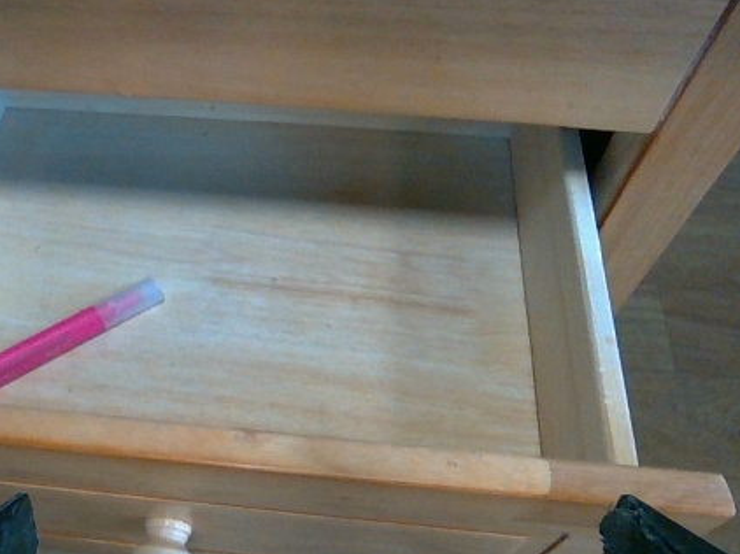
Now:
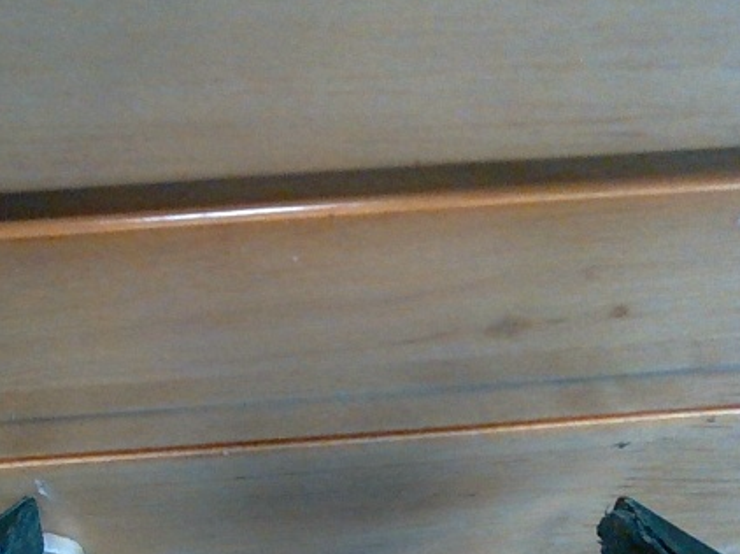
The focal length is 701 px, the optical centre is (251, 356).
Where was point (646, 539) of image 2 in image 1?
on the gripper
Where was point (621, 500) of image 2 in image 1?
on the gripper
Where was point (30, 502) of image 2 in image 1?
on the gripper
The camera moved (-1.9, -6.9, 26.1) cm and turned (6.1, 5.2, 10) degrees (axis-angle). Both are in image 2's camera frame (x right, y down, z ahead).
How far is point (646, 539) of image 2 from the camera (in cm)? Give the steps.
Same point in image 1: it moves with the camera, so can't triangulate
Estimated depth ~ 8.8 cm
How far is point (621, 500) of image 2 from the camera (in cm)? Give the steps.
Same point in image 1: it moves with the camera, so can't triangulate
Estimated depth ~ 9.4 cm
